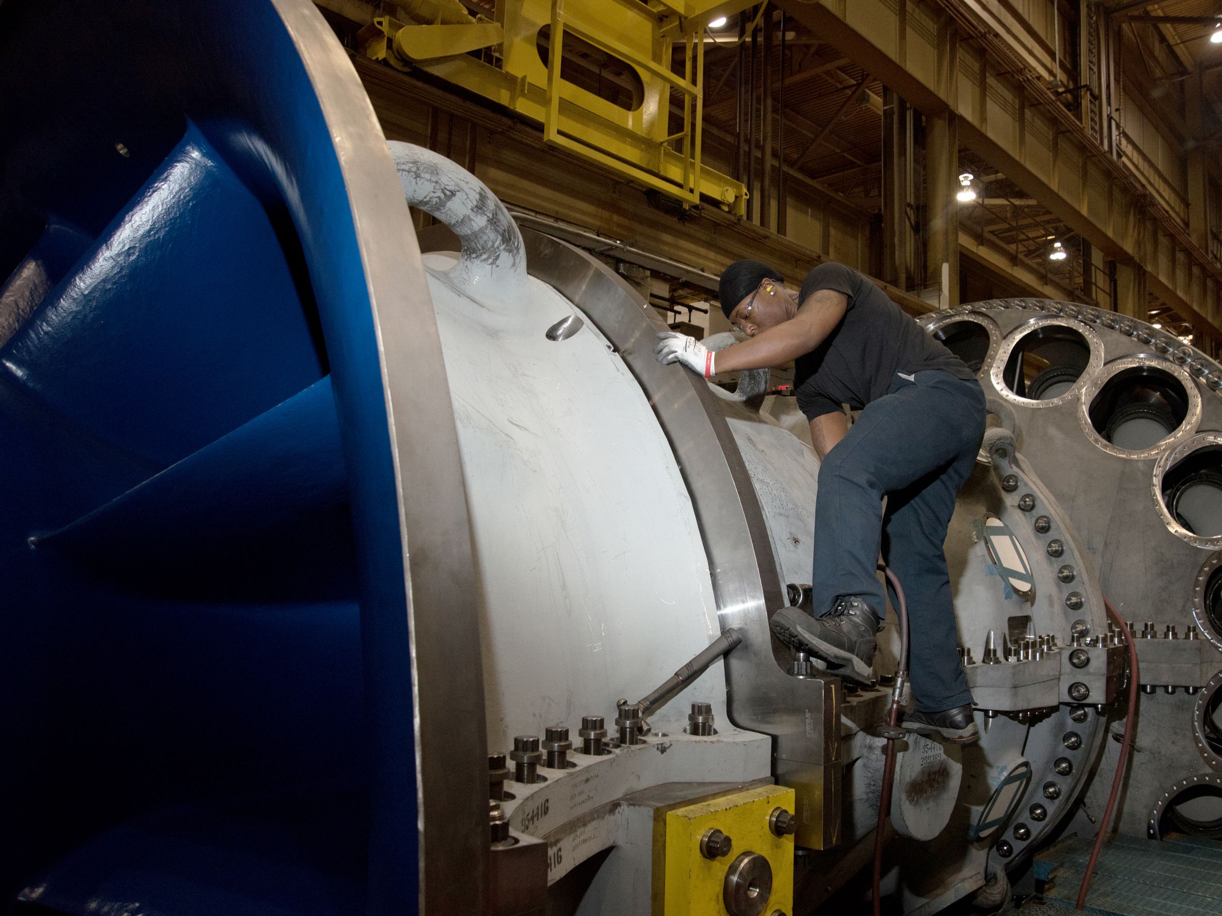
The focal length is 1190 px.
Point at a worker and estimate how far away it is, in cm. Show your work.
Position in the image: (867, 465)
Edges: (811, 272), (943, 738)
Size in the image = √((943 - 811)² + (738 - 272)²) = 484 px
True size ≈ 149.2 cm
Distance = focal length × true size / size in the image = 1190 × 149.2 / 484 = 366.8 cm
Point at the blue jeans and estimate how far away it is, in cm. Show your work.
Position in the image: (915, 519)
Edges: (904, 376), (918, 704)
Size in the image = √((918 - 904)² + (704 - 376)²) = 328 px
True size ≈ 100.1 cm
Distance = focal length × true size / size in the image = 1190 × 100.1 / 328 = 363.2 cm
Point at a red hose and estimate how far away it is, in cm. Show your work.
Position in the image: (1123, 754)
Edges: (1080, 908), (1117, 612)
Size in the image = √((1117 - 1080)² + (908 - 612)²) = 298 px
True size ≈ 119.6 cm
Distance = focal length × true size / size in the image = 1190 × 119.6 / 298 = 477.6 cm
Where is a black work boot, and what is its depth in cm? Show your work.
Position in the image: (834, 636)
Edges: (773, 619), (875, 647)
Size in the image = √((875 - 773)² + (647 - 619)²) = 106 px
True size ≈ 27.5 cm
Distance = focal length × true size / size in the image = 1190 × 27.5 / 106 = 308.7 cm
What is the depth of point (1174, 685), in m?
4.947
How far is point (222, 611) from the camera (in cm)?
260.7
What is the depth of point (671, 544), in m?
3.090
